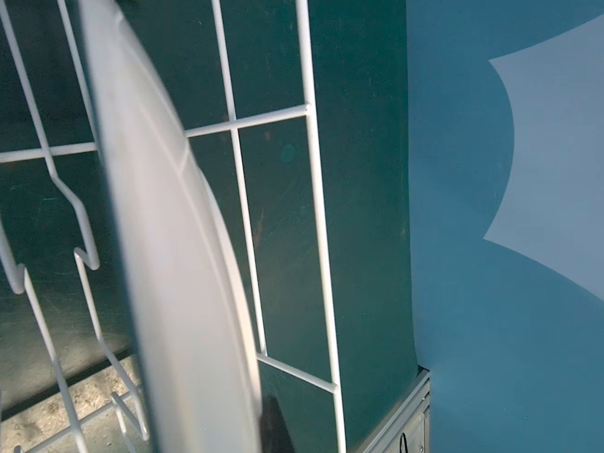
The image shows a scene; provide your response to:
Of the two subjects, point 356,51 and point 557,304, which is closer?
point 356,51

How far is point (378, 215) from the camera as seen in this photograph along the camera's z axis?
42.1 centimetres

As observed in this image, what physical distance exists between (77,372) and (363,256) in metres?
0.325

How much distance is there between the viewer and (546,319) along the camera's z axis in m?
0.473

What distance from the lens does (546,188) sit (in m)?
0.432

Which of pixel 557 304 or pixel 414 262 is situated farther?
pixel 414 262

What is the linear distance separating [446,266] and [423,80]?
0.845 ft

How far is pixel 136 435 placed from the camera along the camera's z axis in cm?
20.4

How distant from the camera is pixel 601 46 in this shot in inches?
14.67

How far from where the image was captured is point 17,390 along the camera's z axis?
147mm

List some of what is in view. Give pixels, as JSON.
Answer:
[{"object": "rack wires", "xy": [316, 171]}, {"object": "plate", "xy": [174, 242]}]

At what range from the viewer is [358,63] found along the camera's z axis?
0.353m

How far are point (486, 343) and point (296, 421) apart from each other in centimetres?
33.9

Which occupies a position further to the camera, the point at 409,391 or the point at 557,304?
the point at 409,391

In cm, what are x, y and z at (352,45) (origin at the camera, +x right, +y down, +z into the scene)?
(4.9, -17.7, 34.3)

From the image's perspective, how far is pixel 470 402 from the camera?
57.4cm

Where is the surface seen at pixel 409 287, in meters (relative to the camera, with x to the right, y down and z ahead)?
(0.159, 0.089, 0.513)

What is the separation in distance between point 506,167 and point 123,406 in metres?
0.489
